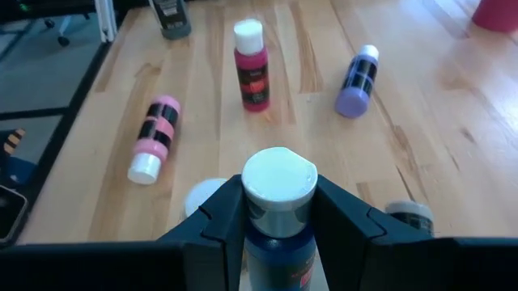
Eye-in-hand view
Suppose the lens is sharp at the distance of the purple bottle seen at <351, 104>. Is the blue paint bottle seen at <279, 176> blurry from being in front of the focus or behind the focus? In front of the focus.
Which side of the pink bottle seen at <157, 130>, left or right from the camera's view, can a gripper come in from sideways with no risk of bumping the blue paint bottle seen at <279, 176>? Left.
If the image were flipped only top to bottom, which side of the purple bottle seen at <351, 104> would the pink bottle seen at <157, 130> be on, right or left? Left.
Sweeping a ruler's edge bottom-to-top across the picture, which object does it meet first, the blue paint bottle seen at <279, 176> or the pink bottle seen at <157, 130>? The blue paint bottle.
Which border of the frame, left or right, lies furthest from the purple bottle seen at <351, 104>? Left.
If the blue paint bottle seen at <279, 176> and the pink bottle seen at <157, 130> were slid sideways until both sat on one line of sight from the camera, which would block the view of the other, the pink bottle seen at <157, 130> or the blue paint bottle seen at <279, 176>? The blue paint bottle.
